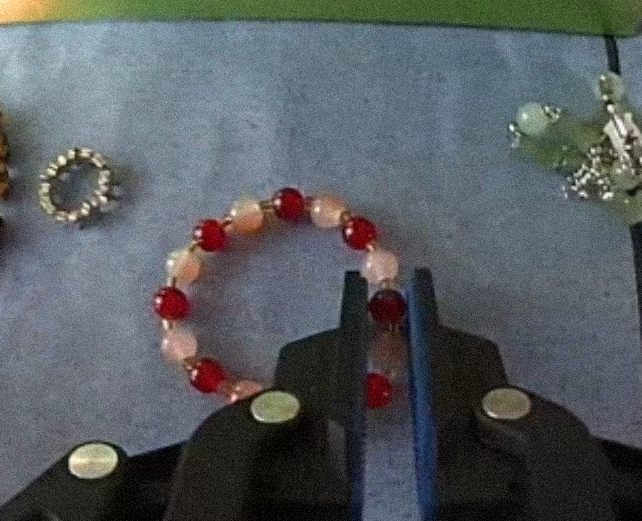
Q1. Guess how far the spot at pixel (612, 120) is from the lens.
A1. Roughly 133 millimeters.

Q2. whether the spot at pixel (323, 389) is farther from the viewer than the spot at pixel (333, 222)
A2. No.

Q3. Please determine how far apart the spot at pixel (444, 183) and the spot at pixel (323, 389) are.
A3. Roughly 73 millimeters.

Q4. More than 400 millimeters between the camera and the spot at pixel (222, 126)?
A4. No.

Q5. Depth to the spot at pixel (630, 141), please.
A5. Roughly 128 millimeters.

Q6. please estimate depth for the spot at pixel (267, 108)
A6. Roughly 160 millimeters.

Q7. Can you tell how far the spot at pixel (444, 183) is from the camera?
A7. Roughly 145 millimeters.

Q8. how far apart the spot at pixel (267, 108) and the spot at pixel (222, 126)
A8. Roughly 13 millimeters.

